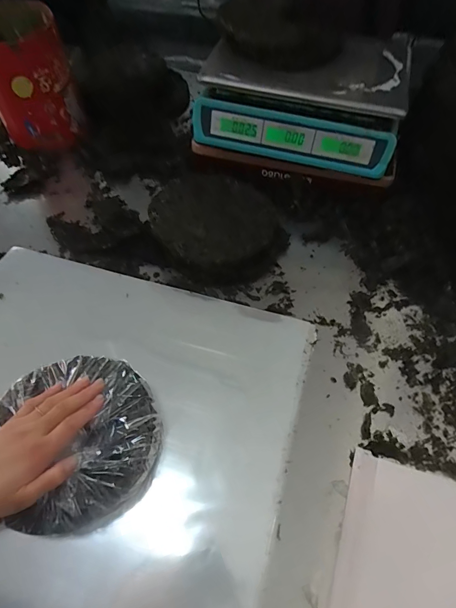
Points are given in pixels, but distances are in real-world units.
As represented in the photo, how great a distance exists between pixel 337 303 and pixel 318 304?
3.1 centimetres

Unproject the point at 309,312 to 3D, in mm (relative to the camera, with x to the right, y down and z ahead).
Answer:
(125, 16, 555)

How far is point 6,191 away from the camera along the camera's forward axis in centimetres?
67.8

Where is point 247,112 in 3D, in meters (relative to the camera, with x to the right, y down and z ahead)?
(0.032, -0.298, 0.612)

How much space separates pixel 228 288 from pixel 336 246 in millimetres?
207

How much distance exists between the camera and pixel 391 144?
23.21 inches

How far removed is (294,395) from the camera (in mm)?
471

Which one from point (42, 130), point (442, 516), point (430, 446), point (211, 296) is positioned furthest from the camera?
point (42, 130)

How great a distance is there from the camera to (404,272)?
59.2 cm

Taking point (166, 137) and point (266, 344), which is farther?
point (166, 137)

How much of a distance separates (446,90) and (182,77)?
0.558m

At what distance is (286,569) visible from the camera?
1.166ft

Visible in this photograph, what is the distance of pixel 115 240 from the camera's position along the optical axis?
0.599 m

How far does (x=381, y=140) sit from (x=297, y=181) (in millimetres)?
153

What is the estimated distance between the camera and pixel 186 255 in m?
0.551

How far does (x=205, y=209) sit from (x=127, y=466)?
41.5 cm

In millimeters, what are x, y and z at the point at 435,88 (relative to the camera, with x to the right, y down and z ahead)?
(344, -349, 640)

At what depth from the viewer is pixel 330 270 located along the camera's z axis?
60.5 centimetres

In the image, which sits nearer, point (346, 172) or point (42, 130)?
point (346, 172)

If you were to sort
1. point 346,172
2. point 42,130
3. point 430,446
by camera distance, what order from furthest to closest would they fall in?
point 42,130 > point 346,172 > point 430,446

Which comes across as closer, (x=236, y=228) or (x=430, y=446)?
(x=430, y=446)

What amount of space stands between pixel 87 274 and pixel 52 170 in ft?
0.931

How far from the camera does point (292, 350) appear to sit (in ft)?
1.652
